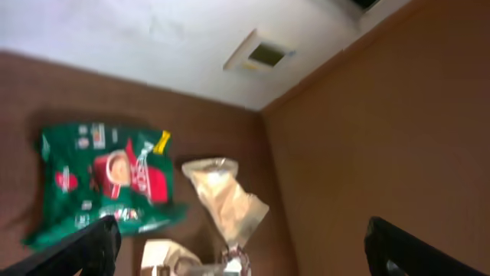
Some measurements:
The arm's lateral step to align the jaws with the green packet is 0.209 m left.
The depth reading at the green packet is 0.385 m.
